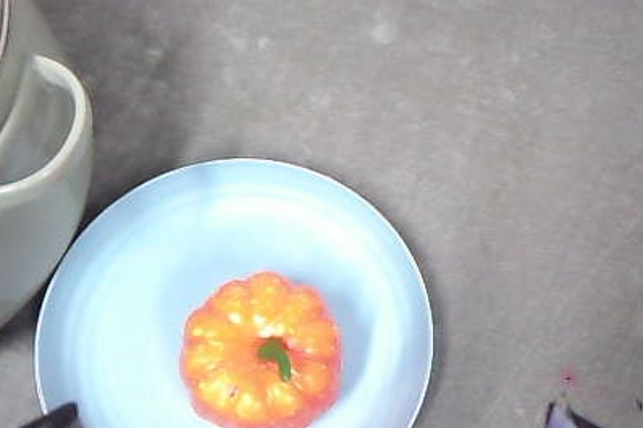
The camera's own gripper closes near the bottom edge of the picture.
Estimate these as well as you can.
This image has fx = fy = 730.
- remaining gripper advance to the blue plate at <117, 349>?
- Roughly 0.233 metres.
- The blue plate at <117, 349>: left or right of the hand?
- I'd say left.
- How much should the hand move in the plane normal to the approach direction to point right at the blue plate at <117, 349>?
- The gripper should go 0.105 metres to the left and 0.102 metres down.
